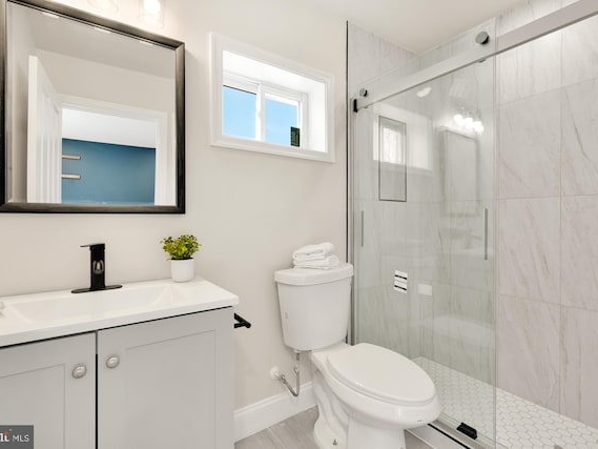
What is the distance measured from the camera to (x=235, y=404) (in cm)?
160

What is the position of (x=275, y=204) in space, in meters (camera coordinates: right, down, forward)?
(-0.13, -0.11, 1.72)

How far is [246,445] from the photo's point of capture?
1.55 metres

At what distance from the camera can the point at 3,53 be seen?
1.08 m

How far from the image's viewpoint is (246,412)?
1609mm

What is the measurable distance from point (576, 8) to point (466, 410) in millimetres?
1764

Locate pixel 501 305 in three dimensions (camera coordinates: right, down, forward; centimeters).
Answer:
(129, 51, 196)

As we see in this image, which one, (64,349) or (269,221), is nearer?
(64,349)

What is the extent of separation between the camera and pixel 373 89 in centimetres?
192

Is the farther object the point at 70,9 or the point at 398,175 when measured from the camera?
the point at 398,175

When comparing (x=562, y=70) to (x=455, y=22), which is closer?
(x=562, y=70)

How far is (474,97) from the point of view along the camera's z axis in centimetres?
143

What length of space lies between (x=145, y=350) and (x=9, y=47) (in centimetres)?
118

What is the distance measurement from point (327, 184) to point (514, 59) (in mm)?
1402

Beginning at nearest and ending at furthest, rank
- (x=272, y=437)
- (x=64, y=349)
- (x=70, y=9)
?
(x=64, y=349) → (x=70, y=9) → (x=272, y=437)

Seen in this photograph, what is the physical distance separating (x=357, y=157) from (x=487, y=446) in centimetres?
165

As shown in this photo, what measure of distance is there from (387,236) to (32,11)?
193 cm

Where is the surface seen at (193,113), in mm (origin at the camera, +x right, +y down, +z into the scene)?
(-502, -532, 1462)

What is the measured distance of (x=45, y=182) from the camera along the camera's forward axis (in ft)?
3.79

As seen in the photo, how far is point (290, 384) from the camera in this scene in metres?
1.79

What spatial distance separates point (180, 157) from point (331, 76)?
1.12 m

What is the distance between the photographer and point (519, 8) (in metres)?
1.88

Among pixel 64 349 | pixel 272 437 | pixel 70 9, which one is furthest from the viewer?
pixel 272 437
